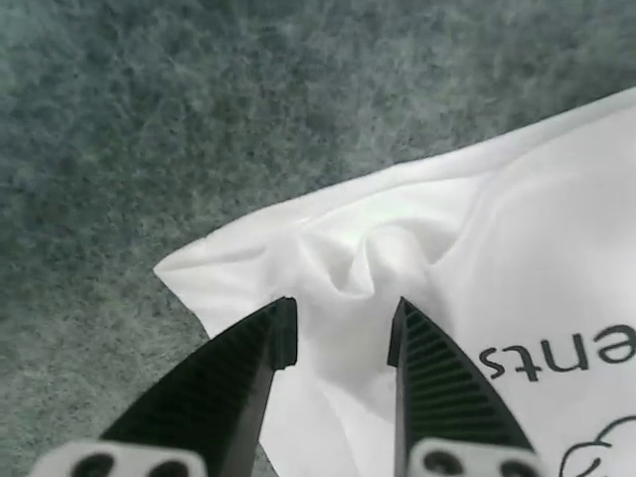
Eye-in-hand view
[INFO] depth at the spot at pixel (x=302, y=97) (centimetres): 11.2
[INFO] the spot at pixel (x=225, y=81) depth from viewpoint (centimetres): 11.1
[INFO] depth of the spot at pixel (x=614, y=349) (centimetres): 13.0
